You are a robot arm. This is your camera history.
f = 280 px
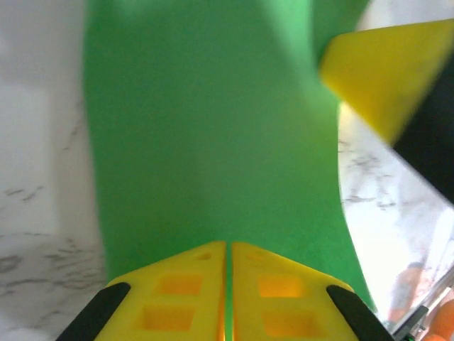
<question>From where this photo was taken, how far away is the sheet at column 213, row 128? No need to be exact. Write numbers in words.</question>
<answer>Eight centimetres</answer>
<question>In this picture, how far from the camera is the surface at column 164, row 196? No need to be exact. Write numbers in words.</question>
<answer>Eight centimetres</answer>
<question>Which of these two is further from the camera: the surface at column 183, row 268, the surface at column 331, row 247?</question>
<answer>The surface at column 331, row 247</answer>
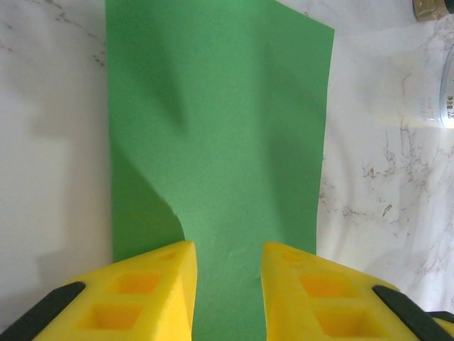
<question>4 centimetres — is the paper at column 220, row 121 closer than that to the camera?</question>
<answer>No</answer>
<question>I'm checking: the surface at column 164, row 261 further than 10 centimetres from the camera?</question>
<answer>No</answer>
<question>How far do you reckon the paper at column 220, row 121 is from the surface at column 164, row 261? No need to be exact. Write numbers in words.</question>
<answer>Five centimetres</answer>
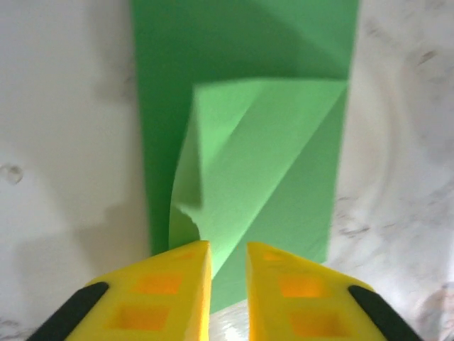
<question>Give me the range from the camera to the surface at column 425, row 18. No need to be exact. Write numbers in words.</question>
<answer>Fifteen centimetres</answer>
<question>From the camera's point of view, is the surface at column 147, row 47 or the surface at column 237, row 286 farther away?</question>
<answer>The surface at column 237, row 286</answer>
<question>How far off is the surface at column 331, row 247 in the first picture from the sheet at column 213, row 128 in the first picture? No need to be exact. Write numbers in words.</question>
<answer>Twelve centimetres</answer>
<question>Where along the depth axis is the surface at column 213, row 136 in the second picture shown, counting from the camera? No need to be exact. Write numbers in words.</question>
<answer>Nine centimetres</answer>
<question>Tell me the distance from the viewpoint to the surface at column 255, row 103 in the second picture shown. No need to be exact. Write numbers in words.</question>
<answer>Ten centimetres</answer>
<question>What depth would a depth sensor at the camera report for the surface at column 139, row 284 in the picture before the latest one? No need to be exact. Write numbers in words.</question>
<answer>Seven centimetres</answer>
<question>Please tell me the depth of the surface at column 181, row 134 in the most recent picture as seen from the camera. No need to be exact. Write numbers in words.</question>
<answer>Nine centimetres</answer>
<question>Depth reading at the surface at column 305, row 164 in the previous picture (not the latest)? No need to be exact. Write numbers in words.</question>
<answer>Thirteen centimetres</answer>
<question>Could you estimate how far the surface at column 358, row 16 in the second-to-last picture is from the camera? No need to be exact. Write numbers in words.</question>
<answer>Fourteen centimetres</answer>
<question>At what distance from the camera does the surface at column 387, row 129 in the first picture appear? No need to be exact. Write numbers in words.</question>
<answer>Eight centimetres</answer>
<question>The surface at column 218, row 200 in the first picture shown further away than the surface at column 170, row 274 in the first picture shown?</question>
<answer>Yes</answer>
